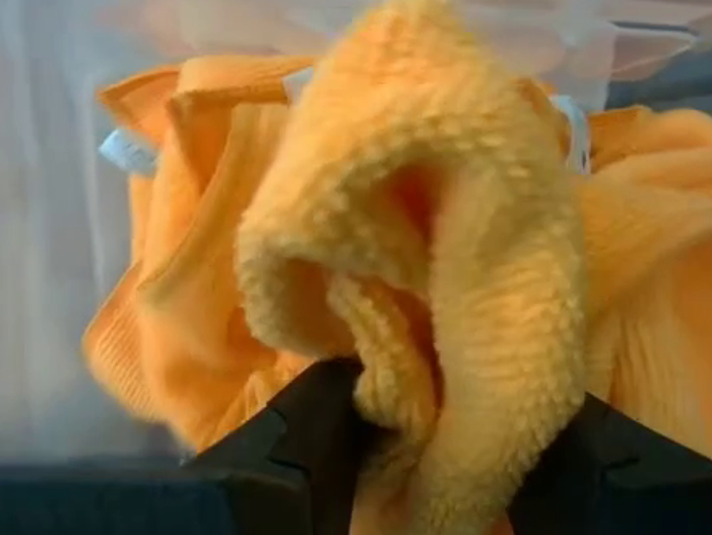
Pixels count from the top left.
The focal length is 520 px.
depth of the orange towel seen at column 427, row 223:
7.3 centimetres
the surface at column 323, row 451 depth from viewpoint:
6.4 centimetres
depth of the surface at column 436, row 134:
6.5 centimetres
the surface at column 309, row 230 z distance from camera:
7.0 centimetres
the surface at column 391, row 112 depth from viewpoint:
6.7 centimetres
